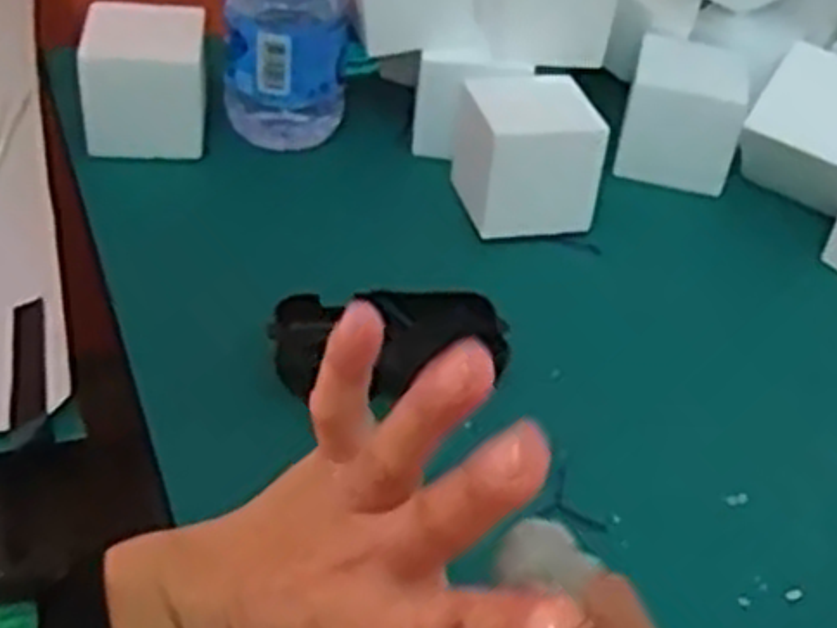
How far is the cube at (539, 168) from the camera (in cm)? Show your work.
Edge pixels: (529, 74), (529, 239)
Actual span ≈ 9.4 cm
Apparent span = 239 - 74 = 165 px
Focal length ≈ 1210 px
Depth = focal length · actual span / apparent span = 1210 · 9.4 / 165 = 68.9 cm
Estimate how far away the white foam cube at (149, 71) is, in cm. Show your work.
Edge pixels: (140, 3), (140, 160)
Actual span ≈ 9.3 cm
Apparent span = 160 - 3 = 157 px
Depth = focal length · actual span / apparent span = 1210 · 9.3 / 157 = 71.7 cm
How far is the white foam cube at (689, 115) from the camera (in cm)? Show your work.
Edge pixels: (702, 43), (668, 189)
Actual span ≈ 9.1 cm
Apparent span = √((702 - 668)² + (189 - 43)²) = 150 px
Depth = focal length · actual span / apparent span = 1210 · 9.1 / 150 = 73.4 cm
